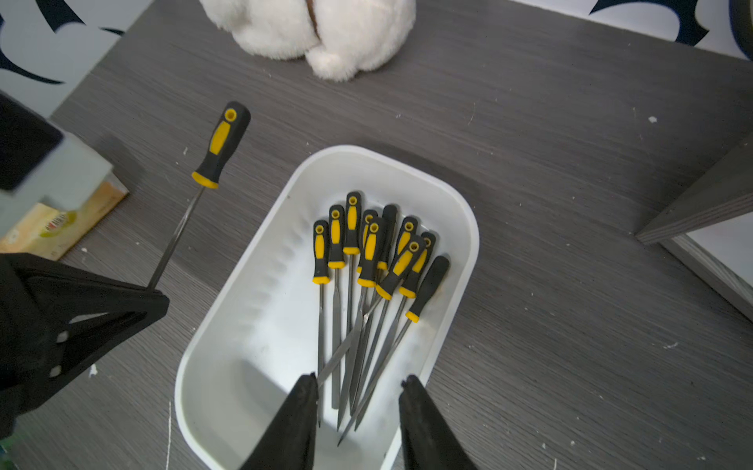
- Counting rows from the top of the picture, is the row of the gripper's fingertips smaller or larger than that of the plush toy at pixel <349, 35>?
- larger
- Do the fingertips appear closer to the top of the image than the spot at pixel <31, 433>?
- yes
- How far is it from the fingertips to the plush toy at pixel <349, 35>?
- approx. 11.9in
